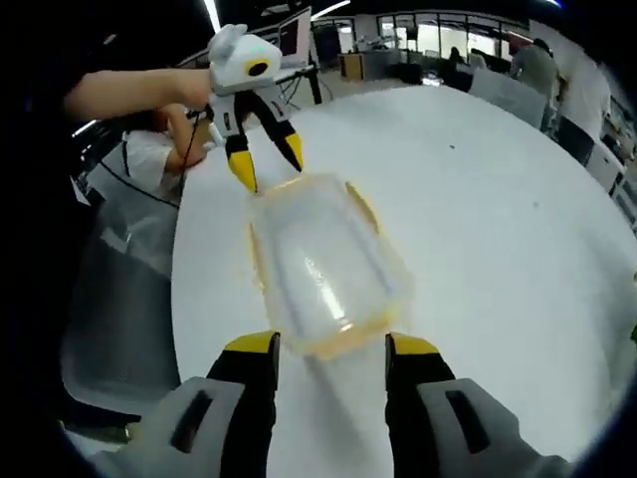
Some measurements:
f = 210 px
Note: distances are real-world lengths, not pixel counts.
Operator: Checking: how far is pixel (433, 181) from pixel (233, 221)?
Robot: 0.337 meters
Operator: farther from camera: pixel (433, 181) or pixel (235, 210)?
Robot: pixel (235, 210)
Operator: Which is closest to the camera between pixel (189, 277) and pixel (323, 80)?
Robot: pixel (189, 277)
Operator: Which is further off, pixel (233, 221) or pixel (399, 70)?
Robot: pixel (399, 70)
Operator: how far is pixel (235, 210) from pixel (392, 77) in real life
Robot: 5.088 meters
